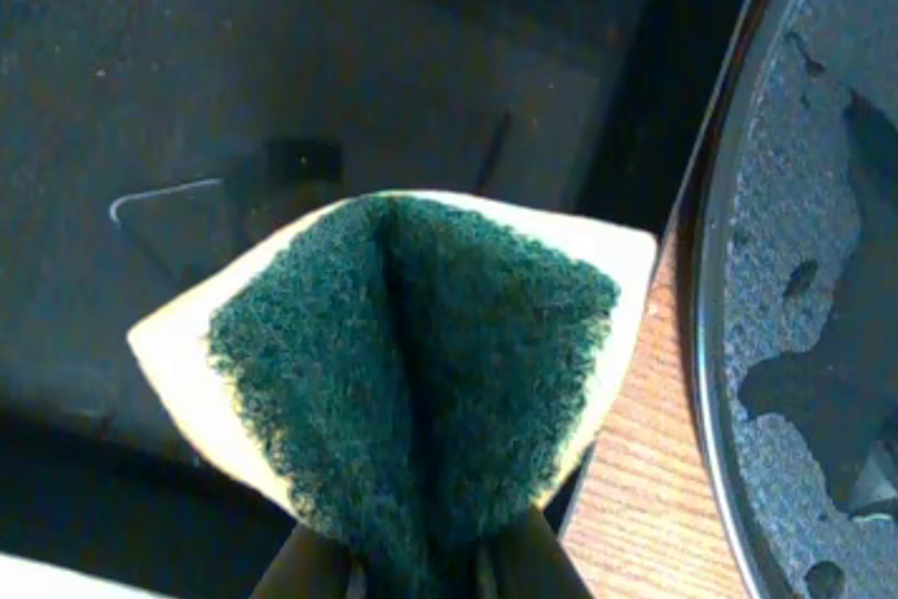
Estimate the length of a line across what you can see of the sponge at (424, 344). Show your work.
Real size ≈ 3.9 cm
Edge pixels: (303, 219), (559, 483)
Apparent size = √((559 - 303)² + (483 - 219)²) = 368 px
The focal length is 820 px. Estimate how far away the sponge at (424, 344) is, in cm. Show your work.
Distance = focal length · real size / apparent size = 820 · 3.9 / 368 = 8.7 cm
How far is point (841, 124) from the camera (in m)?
0.237
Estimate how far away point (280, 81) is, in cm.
21.3
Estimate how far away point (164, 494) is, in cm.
21.0
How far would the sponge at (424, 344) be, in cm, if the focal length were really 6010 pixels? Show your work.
Distance = focal length · real size / apparent size = 6010 · 3.9 / 368 = 63.7 cm
